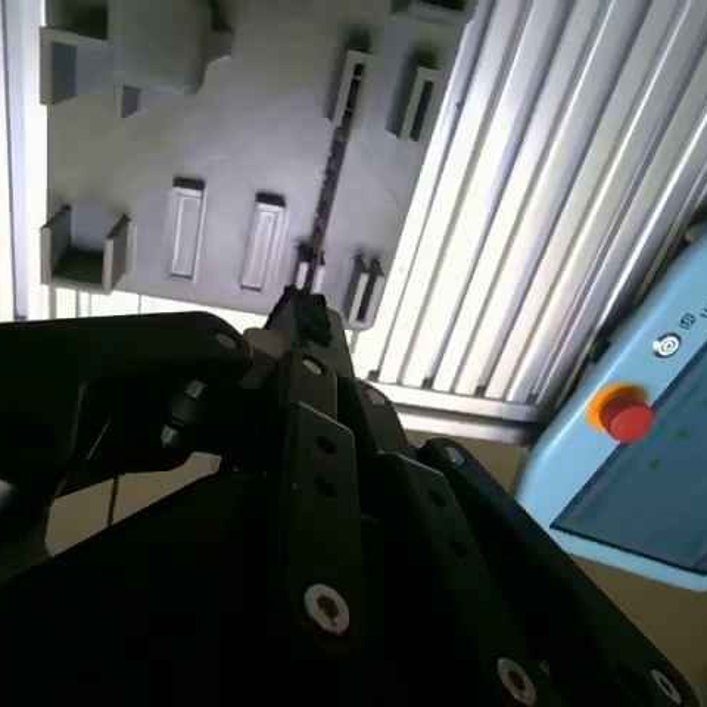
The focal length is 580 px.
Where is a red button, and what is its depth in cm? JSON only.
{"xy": [629, 419], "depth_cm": 35.8}
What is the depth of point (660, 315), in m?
0.347
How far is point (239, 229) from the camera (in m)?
0.342
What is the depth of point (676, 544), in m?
0.452
